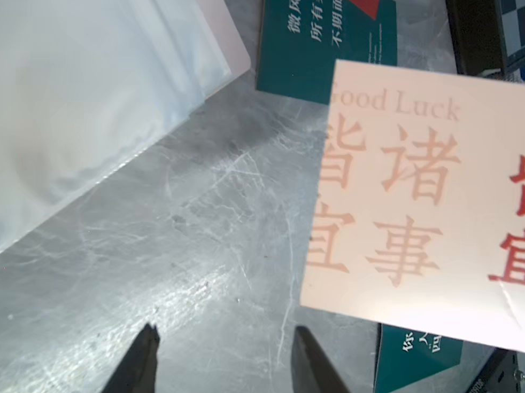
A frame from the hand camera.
(1) If this image were spun half a turn, would the gripper appear left of the cream card at (x=507, y=221)?
Solution: No
(2) A pointer held at the cream card at (x=507, y=221) should indicate the dark green card at (x=318, y=30). Which way in the image does it aim horizontally, right or left?
Solution: Left
(3) After applying np.flipud to the image, which would appear lower, the cream card at (x=507, y=221) or the dark green card at (x=318, y=30)?
Solution: The dark green card
